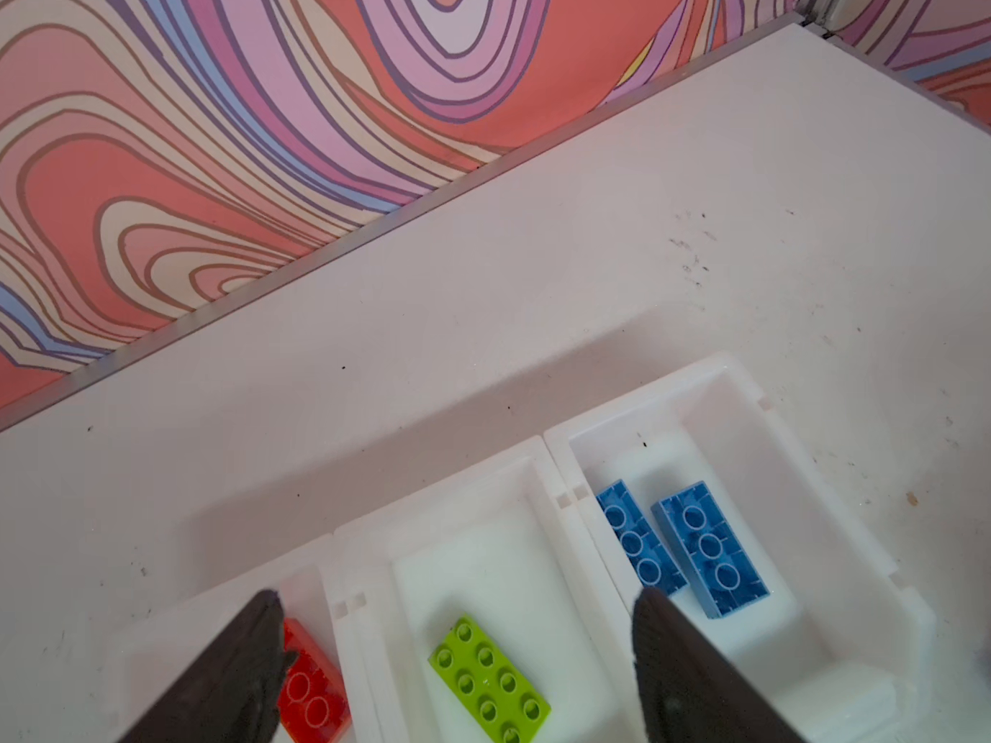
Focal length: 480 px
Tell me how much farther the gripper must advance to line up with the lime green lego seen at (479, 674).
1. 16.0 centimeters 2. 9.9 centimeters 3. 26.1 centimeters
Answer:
2
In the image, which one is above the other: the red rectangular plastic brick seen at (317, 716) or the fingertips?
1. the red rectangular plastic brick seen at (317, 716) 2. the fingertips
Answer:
2
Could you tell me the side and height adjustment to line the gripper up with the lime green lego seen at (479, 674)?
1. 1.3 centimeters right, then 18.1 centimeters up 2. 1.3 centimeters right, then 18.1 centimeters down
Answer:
2
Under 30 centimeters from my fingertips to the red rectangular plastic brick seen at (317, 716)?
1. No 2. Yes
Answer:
2
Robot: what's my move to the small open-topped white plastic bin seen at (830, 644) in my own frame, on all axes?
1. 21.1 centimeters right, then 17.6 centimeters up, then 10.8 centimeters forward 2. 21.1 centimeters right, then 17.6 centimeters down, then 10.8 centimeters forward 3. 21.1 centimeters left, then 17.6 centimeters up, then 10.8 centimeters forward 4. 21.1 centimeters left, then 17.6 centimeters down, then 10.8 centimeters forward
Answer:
2
